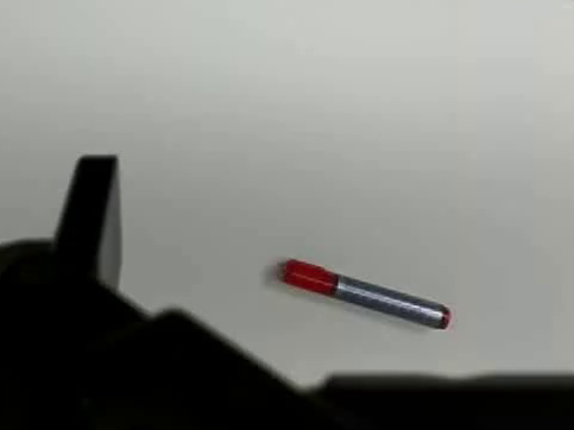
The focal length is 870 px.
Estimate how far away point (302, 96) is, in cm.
64.1
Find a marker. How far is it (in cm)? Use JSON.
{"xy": [304, 276], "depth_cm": 63.6}
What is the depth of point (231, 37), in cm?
63.5
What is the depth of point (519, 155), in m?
0.651
